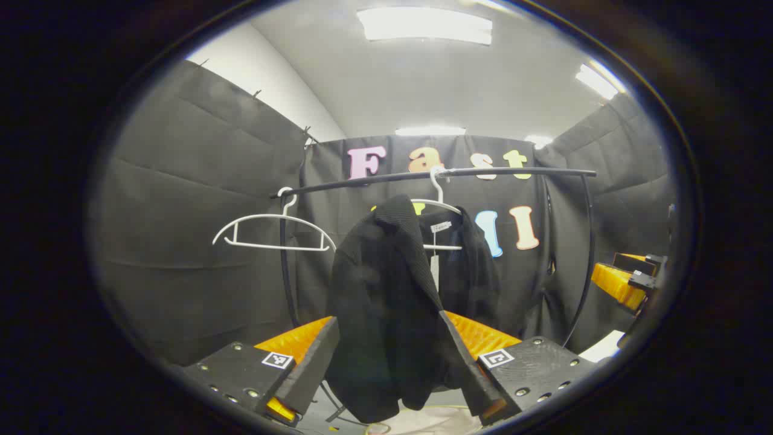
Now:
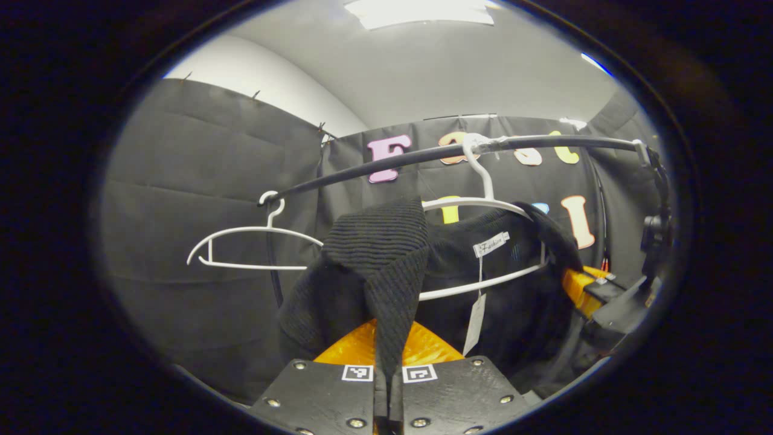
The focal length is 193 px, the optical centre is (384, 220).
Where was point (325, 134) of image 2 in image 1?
[308, 137]
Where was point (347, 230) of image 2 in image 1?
[382, 210]
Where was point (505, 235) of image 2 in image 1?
[448, 223]
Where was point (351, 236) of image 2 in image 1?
[385, 212]
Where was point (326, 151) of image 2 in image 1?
[309, 153]
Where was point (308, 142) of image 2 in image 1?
[294, 144]
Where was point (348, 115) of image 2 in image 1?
[327, 119]
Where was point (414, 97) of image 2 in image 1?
[392, 108]
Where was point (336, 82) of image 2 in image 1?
[323, 86]
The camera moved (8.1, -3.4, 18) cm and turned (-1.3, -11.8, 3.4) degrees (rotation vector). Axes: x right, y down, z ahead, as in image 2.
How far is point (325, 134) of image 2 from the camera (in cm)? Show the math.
Same point in image 1: (308, 137)
Lens distortion: too large to triangulate
Depth by eye ≈ 143.6 cm
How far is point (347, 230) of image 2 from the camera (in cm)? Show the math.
Same point in image 1: (382, 210)
Lens distortion: small
Without the rotation = (382, 210) rotated by (1.3, 11.8, -3.4) degrees = (421, 204)
Parallax in x = 421 - 347 = 74 px
Pixels from centre = 421 - 384 = 37 px
Depth = (focal length × move right - pixels from centre × move ahead) / parallax = (193 × 8.1 - 37 × 18) / 74 = (1563.3 - 666) / 74 = 897.3 / 74 = 12.1 cm
